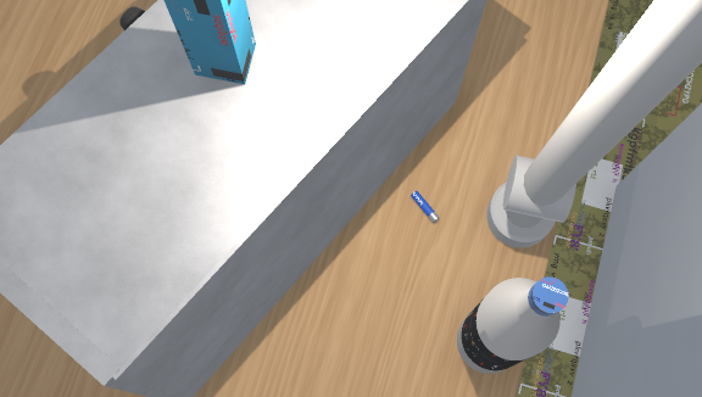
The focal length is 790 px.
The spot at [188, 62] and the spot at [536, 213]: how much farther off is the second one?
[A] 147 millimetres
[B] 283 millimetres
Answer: [A]
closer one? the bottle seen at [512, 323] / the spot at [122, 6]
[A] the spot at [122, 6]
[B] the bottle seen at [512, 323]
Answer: [B]
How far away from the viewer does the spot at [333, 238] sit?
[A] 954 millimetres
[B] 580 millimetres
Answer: [A]
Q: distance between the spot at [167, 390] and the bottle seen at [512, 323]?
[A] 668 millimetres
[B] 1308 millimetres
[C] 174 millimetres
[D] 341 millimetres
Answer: [D]
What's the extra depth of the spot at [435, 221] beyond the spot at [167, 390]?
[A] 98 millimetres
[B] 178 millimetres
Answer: [B]
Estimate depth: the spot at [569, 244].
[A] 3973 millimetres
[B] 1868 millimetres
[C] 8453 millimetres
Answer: [B]
